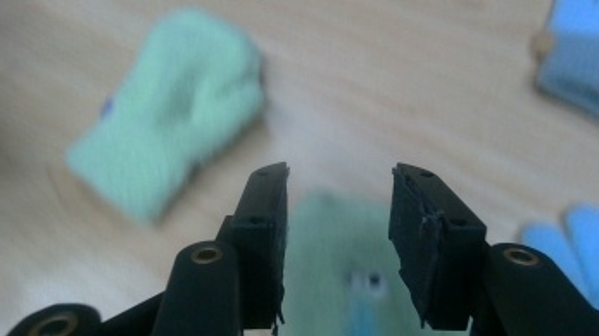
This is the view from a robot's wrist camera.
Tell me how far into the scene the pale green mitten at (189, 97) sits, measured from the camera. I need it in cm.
Around 18.5 cm

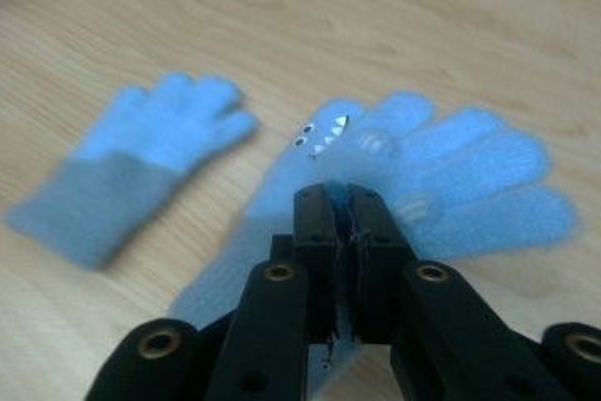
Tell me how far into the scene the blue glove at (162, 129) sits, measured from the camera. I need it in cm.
Around 19.9 cm

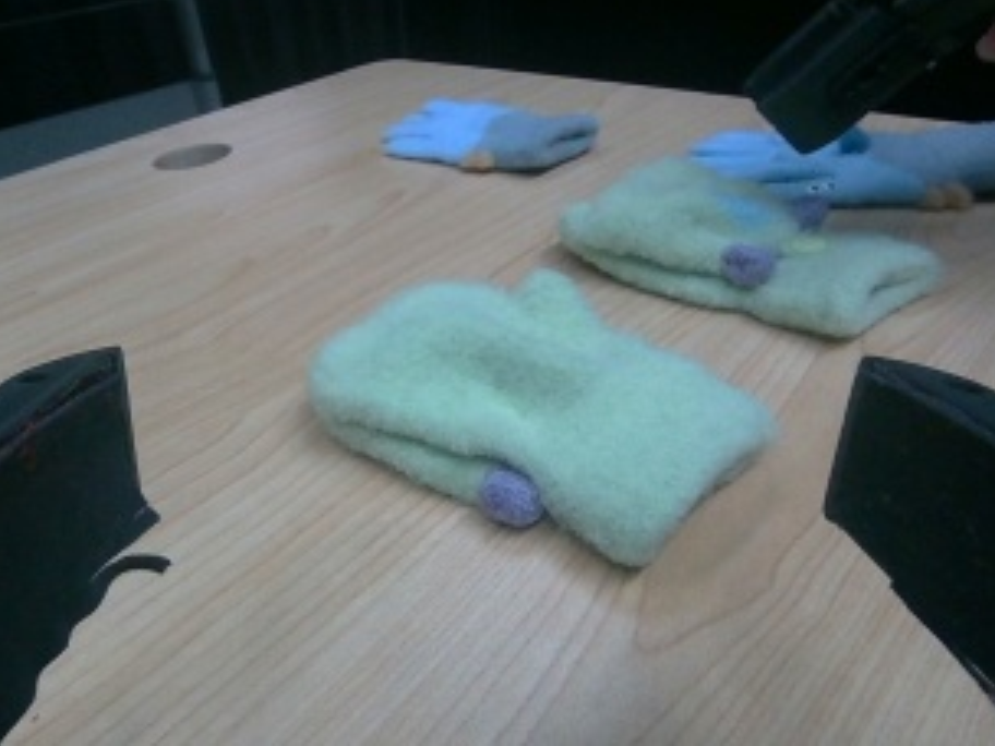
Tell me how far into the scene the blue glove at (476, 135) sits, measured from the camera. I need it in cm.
Around 39.1 cm

